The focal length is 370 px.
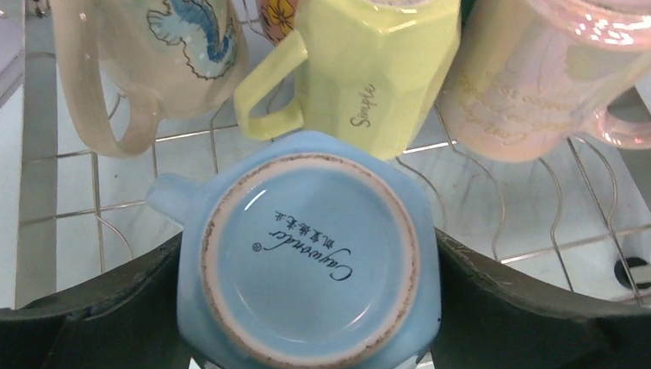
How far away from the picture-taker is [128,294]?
81mm

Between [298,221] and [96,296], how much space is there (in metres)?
0.046

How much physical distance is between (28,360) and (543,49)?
18.7 cm

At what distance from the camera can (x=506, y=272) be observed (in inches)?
3.65

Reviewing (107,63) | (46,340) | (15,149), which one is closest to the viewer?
(46,340)

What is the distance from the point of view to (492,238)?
271 mm

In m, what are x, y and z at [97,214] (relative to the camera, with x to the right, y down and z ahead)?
(-0.139, 0.018, 0.224)

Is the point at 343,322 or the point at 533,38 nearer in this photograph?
the point at 343,322

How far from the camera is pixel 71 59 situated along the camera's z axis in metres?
0.158

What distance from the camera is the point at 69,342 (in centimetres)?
6.1

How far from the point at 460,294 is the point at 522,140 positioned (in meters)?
0.143

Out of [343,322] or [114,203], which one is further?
[114,203]

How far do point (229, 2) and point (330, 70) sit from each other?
9.1cm

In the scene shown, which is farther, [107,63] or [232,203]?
[107,63]

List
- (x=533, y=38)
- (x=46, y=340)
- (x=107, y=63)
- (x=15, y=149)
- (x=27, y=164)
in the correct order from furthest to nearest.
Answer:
(x=15, y=149), (x=27, y=164), (x=107, y=63), (x=533, y=38), (x=46, y=340)

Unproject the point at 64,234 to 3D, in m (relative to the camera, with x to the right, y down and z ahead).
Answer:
(-0.157, 0.030, 0.219)

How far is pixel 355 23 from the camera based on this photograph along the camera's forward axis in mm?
141

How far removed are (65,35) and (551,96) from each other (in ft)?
0.714

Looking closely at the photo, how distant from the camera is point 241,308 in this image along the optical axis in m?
0.078

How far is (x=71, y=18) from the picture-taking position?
0.151 m

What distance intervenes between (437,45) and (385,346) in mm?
121

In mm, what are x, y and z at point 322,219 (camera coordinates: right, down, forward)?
(-1, 8, 85)

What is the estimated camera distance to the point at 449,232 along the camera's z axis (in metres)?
0.272
